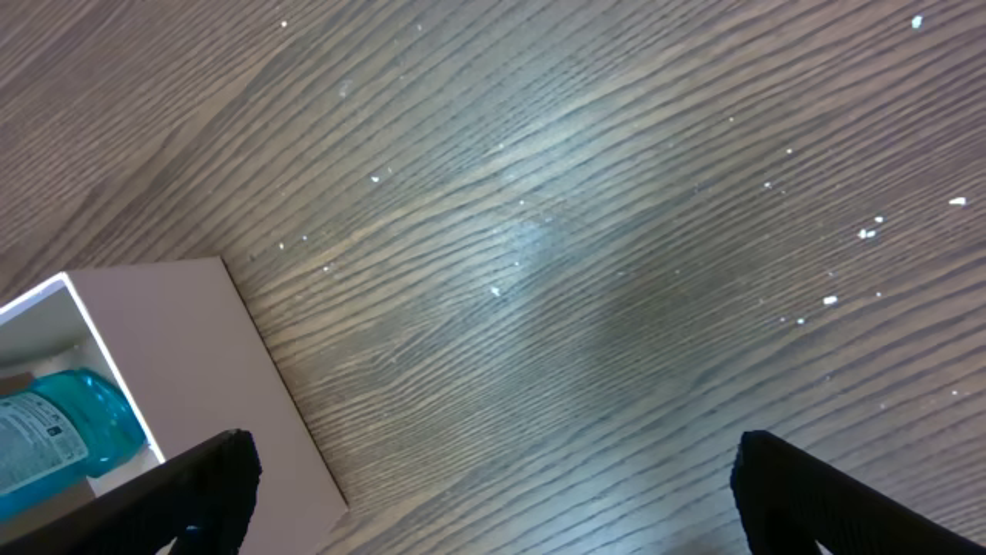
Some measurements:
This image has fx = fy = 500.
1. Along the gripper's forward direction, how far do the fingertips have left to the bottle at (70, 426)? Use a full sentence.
For the fingertips to be even with the bottle at (70, 426), the arm must advance 17.0 cm.
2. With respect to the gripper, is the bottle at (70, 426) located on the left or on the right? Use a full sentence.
In this image, the bottle at (70, 426) sits on the gripper's left.
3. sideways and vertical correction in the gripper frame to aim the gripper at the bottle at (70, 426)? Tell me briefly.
It's 26.5 cm left and 14.5 cm down.
